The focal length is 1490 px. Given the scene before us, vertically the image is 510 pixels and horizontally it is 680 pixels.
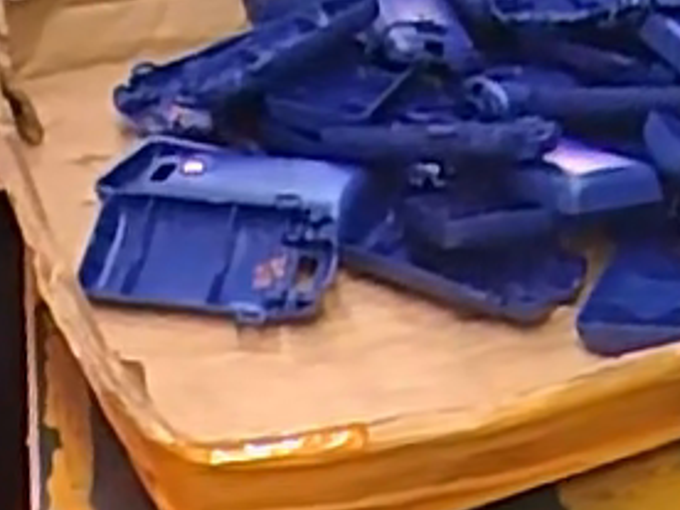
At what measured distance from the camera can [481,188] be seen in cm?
54.7

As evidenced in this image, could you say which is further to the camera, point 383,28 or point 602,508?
point 383,28

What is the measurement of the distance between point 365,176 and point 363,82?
0.253 ft

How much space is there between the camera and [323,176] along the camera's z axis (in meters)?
0.559

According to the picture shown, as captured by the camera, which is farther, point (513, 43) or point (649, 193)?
point (513, 43)

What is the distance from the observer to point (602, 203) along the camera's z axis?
1.676 feet

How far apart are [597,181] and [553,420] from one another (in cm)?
11.6

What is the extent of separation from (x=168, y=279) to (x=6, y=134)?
8.6cm

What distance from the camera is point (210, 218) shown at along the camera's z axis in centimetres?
55.3

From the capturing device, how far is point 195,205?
22.01 inches

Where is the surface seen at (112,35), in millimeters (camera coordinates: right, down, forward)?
(-103, -100, 687)

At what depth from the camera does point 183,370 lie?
1.685 feet

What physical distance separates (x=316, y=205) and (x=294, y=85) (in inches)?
3.46

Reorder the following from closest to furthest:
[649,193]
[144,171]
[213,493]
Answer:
[213,493] < [649,193] < [144,171]

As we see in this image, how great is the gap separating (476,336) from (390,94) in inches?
5.49

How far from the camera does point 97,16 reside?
67.8cm

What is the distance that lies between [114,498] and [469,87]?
0.242 meters

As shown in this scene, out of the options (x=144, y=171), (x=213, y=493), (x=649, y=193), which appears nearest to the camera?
(x=213, y=493)

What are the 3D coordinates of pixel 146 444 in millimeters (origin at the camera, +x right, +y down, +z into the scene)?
(-53, 52, 415)

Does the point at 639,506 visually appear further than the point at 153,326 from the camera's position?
No

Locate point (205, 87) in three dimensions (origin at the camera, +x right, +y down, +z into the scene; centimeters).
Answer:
(-5.4, -6.8, 61.2)

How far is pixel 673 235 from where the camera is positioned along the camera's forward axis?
0.551m

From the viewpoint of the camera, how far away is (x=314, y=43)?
621 mm
